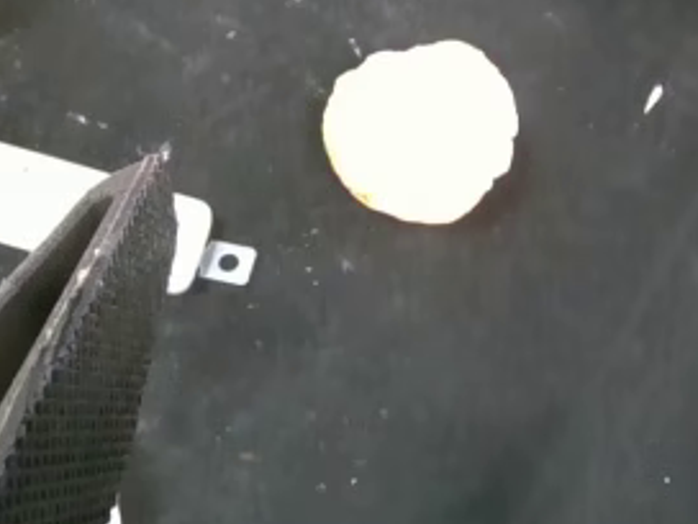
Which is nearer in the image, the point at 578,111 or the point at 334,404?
the point at 334,404

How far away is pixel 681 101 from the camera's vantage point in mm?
399

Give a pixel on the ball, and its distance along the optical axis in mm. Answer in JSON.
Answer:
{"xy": [417, 129], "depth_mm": 328}

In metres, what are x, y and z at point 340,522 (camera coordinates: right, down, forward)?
(-0.002, 0.092, 0.302)

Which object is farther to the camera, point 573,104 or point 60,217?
point 573,104

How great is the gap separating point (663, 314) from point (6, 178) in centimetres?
27.2

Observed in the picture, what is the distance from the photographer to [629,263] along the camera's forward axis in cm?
36.1

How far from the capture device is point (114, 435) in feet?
0.332

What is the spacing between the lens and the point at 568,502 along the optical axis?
1.042 ft

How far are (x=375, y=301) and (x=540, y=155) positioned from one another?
0.107m

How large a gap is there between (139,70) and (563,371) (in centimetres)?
21.8

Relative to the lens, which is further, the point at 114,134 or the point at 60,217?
the point at 114,134

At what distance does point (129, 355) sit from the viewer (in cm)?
10.6

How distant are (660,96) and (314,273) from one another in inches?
7.88

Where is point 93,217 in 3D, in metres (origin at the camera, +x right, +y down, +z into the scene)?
(-0.032, -0.006, 0.106)

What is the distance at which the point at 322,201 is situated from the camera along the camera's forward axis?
34.8cm

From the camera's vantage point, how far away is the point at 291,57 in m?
0.371

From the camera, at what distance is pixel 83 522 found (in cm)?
9.3
